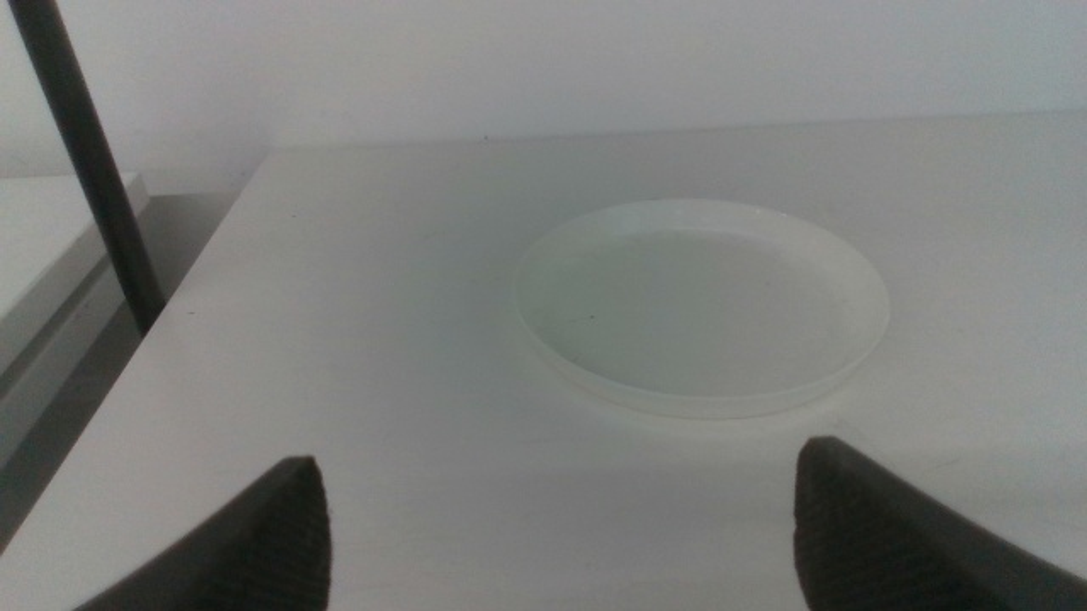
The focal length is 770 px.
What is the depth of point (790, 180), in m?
0.54
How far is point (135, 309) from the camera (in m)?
0.45
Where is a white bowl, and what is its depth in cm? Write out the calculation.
Position in the image: (704, 308)
Edge pixels: (518, 309), (889, 309)
Size in the image = 889 - 518 = 371 px
Actual size ≈ 18.3 cm
Depth = focal length × actual size / size in the image = 770 × 18.3 / 371 = 38.0 cm
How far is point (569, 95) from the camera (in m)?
0.61
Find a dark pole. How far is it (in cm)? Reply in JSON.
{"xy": [73, 128], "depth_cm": 39.0}
